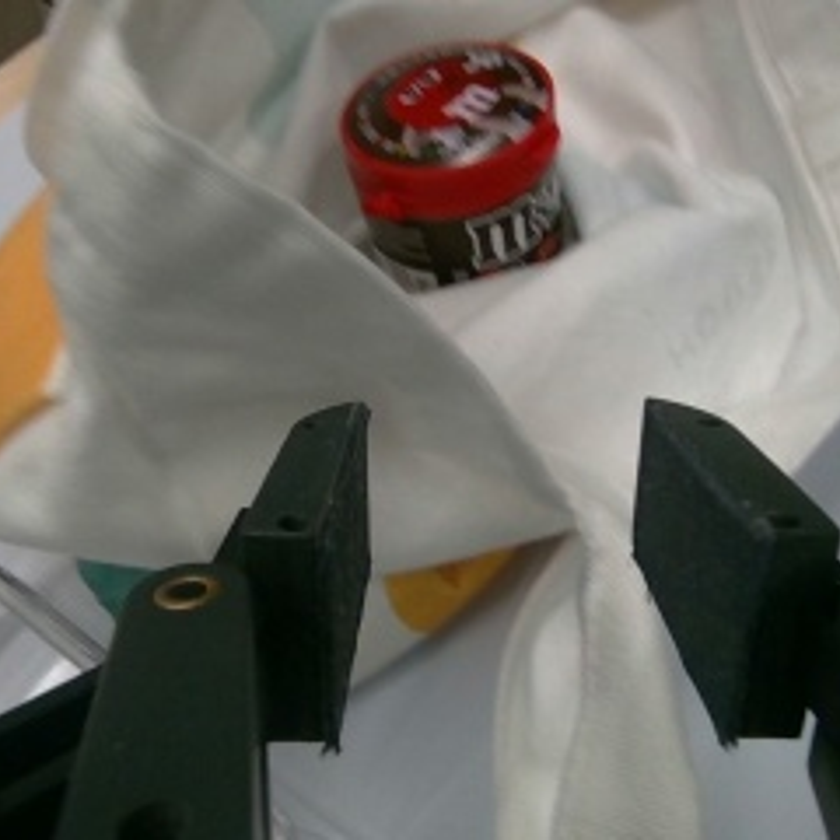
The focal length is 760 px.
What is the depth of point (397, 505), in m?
0.173
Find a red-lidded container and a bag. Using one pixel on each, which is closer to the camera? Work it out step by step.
Red-lidded container: pixel (449, 134), depth ≈ 20.9 cm
Bag: pixel (113, 386), depth ≈ 15.1 cm
Depths: 15.1 < 20.9
Answer: bag
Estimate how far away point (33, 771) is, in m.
0.066
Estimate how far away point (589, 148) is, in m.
0.263
